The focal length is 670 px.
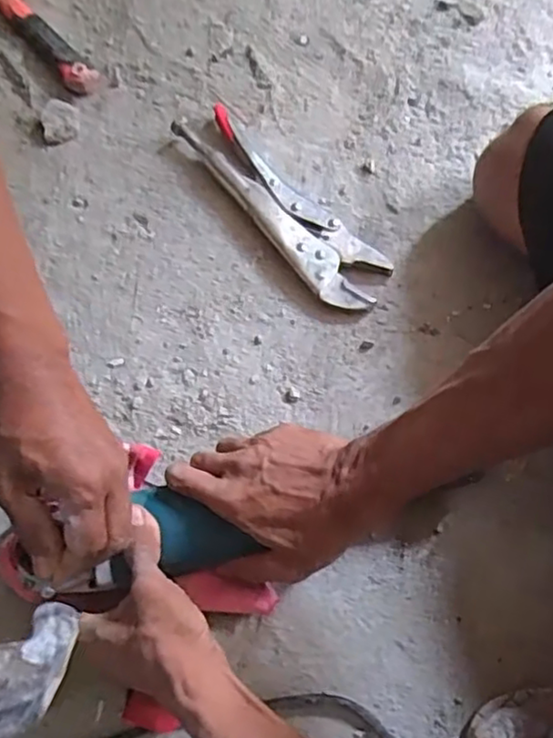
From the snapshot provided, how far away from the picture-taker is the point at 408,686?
44.6 centimetres

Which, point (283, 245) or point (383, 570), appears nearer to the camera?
point (383, 570)

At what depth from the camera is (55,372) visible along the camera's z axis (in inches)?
15.17

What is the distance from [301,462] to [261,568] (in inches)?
3.05

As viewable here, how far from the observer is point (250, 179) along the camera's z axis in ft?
1.93

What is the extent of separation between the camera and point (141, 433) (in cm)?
53.0

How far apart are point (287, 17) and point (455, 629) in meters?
0.56

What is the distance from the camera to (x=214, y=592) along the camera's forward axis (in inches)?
17.98

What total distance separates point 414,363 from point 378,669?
9.22 inches

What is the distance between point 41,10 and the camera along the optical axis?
68.2cm

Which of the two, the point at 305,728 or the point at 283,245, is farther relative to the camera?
the point at 283,245

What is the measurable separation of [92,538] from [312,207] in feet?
1.12

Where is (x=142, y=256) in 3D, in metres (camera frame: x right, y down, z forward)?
(-0.112, -0.093, 0.586)

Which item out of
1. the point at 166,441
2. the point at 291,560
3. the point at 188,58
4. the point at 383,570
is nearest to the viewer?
the point at 291,560

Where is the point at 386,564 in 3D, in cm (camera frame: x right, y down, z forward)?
(8.1, 14.4, 47.7)

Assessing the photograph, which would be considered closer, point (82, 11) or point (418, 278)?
point (418, 278)

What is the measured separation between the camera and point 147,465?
19.74 inches

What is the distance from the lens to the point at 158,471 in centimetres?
51.8

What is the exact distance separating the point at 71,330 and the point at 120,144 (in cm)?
18.0

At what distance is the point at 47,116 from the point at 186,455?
33.2 cm

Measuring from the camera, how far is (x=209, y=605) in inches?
17.84

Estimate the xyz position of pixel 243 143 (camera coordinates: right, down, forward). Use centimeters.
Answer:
(-2.8, -19.2, 60.7)

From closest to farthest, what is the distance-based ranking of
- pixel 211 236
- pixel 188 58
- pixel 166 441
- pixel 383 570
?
pixel 383 570 < pixel 166 441 < pixel 211 236 < pixel 188 58
